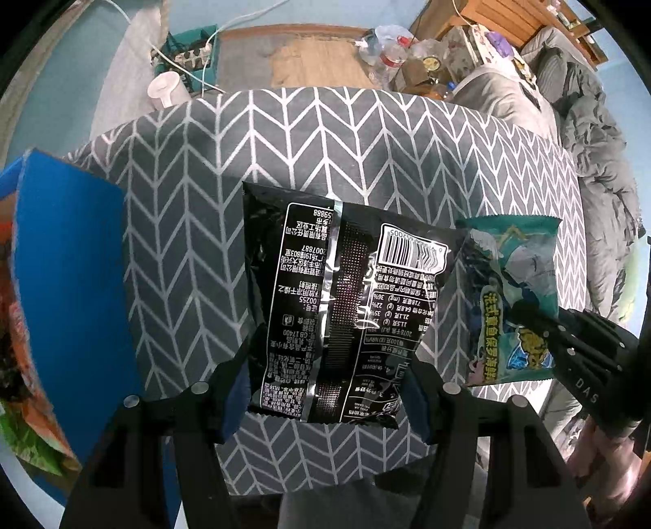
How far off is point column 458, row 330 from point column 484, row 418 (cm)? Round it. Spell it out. Seventeen centimetres.
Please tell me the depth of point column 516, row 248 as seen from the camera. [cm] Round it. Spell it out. Fourteen centimetres.
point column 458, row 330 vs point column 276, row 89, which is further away Point column 458, row 330.
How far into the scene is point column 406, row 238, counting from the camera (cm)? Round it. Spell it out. Nine centimetres.
